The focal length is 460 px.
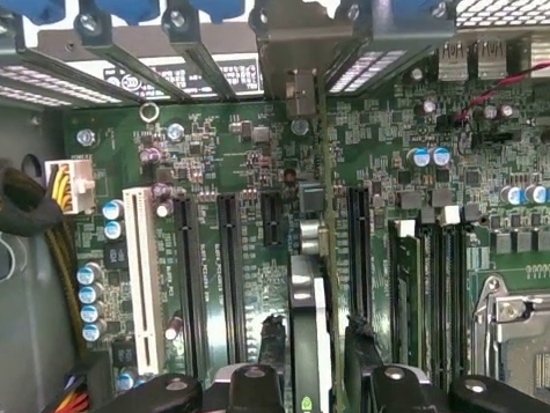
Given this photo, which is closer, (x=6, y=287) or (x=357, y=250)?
(x=6, y=287)

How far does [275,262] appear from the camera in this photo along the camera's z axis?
22.2 centimetres

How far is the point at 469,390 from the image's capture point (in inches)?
3.82

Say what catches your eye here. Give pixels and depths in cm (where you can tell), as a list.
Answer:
- gpu (313, 402)
- motherboard (215, 157): 21.8 cm

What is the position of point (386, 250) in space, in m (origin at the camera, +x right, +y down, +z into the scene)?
(0.054, 0.021, 0.220)

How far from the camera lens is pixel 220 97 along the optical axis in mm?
206

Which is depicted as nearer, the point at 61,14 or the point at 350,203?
the point at 61,14

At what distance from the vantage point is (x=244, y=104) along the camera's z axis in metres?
0.215

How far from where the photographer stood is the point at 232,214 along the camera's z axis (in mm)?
220

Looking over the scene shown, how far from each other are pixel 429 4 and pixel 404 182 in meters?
0.125

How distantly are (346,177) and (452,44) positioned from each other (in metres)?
0.075

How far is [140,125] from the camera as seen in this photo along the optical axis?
0.709ft

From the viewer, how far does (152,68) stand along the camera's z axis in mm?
141

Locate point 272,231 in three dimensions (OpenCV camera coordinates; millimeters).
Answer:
(-1, 12, 219)

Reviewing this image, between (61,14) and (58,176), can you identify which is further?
(58,176)

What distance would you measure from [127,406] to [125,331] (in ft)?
0.468

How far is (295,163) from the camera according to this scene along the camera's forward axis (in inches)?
8.57

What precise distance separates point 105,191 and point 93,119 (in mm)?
34
